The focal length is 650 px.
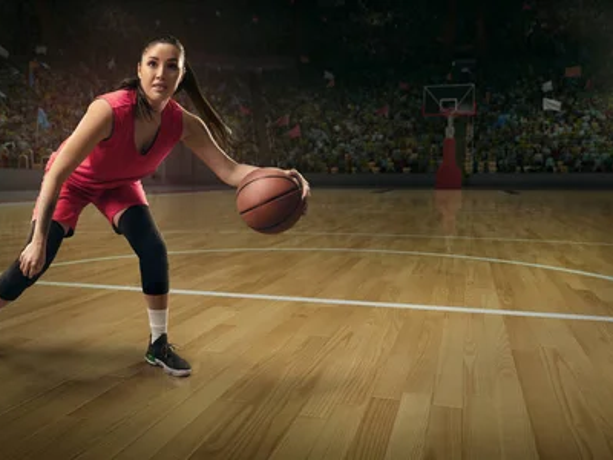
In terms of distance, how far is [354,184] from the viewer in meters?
24.6

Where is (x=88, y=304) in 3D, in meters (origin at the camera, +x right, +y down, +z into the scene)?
(-1.32, 0.45, 3.90)

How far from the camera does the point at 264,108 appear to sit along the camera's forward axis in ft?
93.1

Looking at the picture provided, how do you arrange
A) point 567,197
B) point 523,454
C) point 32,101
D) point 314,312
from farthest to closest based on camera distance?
point 32,101 → point 567,197 → point 314,312 → point 523,454

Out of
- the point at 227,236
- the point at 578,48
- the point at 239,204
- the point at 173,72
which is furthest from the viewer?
the point at 578,48

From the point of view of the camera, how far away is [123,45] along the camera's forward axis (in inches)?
1023

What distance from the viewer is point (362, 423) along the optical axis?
216 centimetres

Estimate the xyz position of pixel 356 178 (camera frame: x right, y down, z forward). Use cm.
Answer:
(186, -193, 2469)

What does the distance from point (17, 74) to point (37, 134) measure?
326 centimetres

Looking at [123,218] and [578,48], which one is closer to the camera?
[123,218]

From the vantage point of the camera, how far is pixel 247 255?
20.1ft

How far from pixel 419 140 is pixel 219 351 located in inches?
910

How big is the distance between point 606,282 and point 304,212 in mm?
2796

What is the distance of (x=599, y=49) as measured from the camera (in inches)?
1081

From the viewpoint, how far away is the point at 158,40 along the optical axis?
2.56 meters

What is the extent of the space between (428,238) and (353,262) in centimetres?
218

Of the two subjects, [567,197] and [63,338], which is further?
[567,197]

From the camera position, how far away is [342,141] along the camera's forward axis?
85.4ft

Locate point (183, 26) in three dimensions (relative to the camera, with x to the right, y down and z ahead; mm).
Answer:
(-5343, -8786, 28156)

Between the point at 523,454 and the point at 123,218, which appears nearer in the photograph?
the point at 523,454

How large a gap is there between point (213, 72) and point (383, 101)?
7790 millimetres

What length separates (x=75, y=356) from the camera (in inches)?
113

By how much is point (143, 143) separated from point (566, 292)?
9.96 feet
